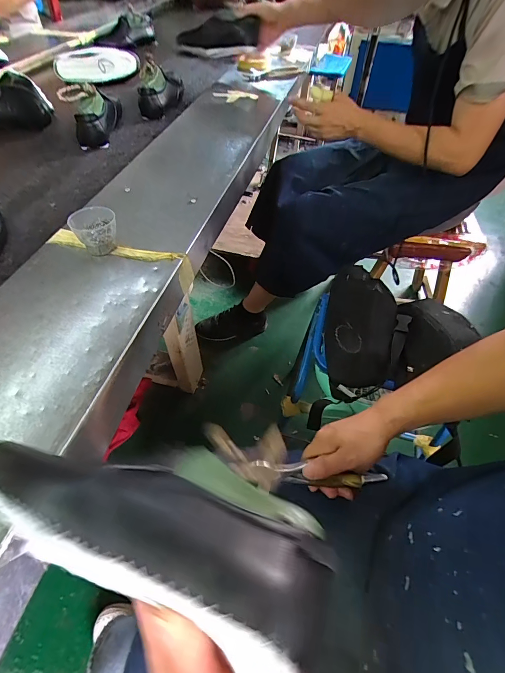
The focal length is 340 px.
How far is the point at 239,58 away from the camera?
1050 millimetres

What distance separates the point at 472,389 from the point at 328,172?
759mm

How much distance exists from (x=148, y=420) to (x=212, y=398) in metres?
0.22

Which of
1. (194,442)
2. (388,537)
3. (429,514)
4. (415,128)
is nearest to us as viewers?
(429,514)

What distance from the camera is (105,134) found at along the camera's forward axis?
2.700 ft

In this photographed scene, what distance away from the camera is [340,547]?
42.2cm

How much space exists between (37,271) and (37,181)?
1.225 ft

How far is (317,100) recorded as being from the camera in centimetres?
82.5

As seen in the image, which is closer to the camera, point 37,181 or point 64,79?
point 37,181

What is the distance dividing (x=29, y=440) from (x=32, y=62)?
152.5 cm

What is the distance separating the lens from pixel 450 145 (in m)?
0.73

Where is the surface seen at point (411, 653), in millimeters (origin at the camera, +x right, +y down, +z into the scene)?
(129, 257, 274)

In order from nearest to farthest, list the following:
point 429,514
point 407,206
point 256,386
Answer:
point 429,514 < point 407,206 < point 256,386

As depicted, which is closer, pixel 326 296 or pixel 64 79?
pixel 326 296

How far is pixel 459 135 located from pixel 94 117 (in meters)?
0.81

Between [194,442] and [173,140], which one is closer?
[173,140]

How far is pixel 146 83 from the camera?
0.90 m

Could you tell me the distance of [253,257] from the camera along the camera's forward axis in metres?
1.46

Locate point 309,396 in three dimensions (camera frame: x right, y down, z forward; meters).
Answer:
(0.167, 0.174, 0.987)

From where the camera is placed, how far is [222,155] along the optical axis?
714mm

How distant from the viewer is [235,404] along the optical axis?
1.13 metres

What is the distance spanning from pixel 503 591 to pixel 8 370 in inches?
19.80

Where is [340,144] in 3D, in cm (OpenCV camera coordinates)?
(25.1, -54.5, 95.8)
